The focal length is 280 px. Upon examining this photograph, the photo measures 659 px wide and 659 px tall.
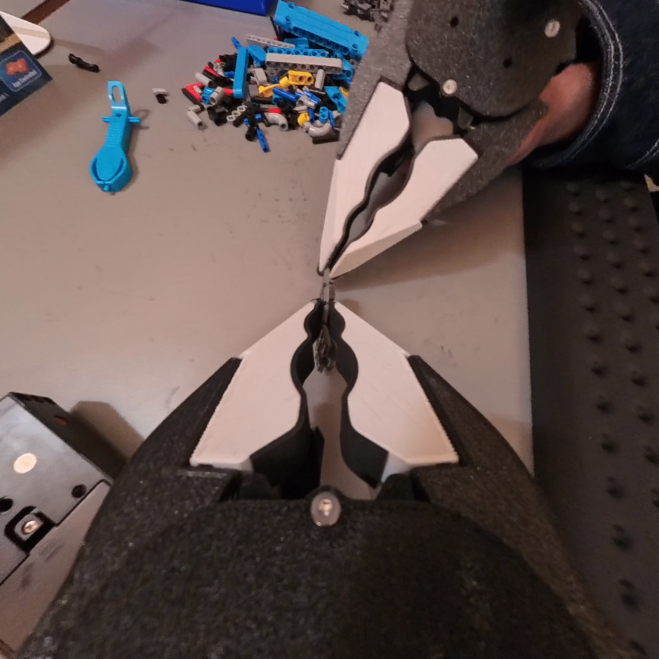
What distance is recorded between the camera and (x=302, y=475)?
0.489 feet

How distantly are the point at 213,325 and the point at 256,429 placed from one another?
0.406ft

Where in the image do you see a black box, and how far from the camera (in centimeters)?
(32, 474), 11.3 centimeters

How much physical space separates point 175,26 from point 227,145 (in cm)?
19.4

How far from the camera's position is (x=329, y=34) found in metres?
0.262

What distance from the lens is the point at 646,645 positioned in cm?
11.7

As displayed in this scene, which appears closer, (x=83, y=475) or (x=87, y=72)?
(x=83, y=475)

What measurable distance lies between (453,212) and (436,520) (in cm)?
24.0

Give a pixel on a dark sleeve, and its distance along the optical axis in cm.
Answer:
(613, 89), 18.0 cm

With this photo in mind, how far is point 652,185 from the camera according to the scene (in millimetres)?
266

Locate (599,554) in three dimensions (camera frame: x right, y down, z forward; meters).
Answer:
(0.126, 0.105, 0.130)

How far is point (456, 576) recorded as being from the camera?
4.3 centimetres

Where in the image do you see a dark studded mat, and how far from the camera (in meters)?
(592, 356), 0.168 meters

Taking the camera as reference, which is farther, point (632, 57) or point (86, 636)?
point (632, 57)

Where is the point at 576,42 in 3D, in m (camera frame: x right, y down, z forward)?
(0.165, -0.191, 0.184)

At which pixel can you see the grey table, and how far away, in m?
(178, 267), 0.191 m

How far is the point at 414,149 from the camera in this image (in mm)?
174

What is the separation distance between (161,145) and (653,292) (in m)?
0.388

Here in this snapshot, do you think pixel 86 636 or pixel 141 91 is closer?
pixel 86 636

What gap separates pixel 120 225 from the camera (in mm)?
199

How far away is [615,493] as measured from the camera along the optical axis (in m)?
0.140
